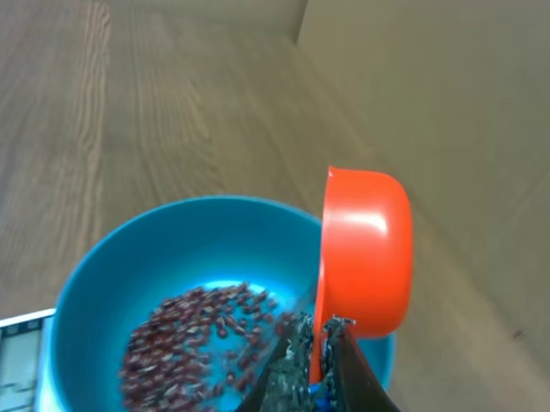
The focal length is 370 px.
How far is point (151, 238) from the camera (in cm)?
22.9
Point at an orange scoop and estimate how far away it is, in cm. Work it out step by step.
Position in the image: (364, 284)
Opposite edges: (320, 274), (410, 282)
Span in pixels = sqrt((410 - 320)**2 + (282 - 274)**2) = 90 px
Actual span ~ 2.8 cm
Depth = focal length * actual span / span in pixels = 370 * 2.8 / 90 = 11.5 cm
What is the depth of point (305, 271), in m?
0.270
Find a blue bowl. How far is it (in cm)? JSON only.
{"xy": [219, 240], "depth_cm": 26.5}
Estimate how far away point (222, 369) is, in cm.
22.4
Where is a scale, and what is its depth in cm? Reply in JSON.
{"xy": [7, 381], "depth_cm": 21.1}
